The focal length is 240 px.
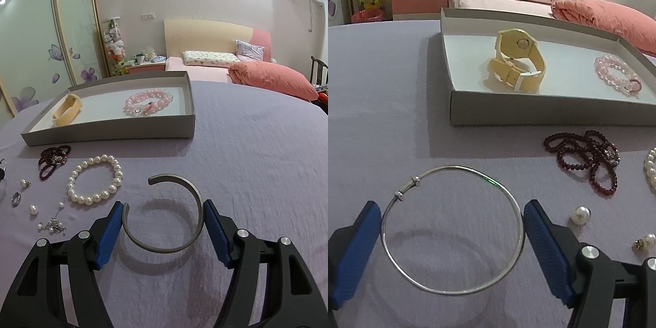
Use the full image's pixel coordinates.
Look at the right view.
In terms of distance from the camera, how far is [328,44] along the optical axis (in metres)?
0.257

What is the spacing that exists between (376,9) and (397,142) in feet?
6.362

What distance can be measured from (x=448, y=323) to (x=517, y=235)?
6.8cm

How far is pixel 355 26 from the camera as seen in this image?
29.9 centimetres

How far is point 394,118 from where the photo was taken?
19.0 centimetres

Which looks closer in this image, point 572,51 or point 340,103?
point 340,103

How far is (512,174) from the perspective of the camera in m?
0.176

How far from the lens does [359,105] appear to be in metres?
0.192

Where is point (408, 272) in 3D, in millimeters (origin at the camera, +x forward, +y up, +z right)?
(122, -62, -44)

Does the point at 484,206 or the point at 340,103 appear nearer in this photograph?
the point at 484,206

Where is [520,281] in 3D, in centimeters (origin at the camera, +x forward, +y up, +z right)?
(13.0, -6.9, 1.9)

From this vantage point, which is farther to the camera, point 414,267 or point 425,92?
point 425,92

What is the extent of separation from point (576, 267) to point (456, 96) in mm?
137

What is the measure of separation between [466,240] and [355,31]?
346 millimetres

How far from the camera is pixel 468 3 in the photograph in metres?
1.270

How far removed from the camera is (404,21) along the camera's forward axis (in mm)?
321

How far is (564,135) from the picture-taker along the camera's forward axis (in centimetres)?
20.6

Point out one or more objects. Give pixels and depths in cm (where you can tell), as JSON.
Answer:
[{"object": "grey tray", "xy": [568, 115], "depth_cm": 20.5}, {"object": "thin silver bangle", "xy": [509, 198]}, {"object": "dark red bead strand", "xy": [584, 158]}, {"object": "pink bead bracelet", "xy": [616, 73]}, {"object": "yellow watch", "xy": [517, 60]}]
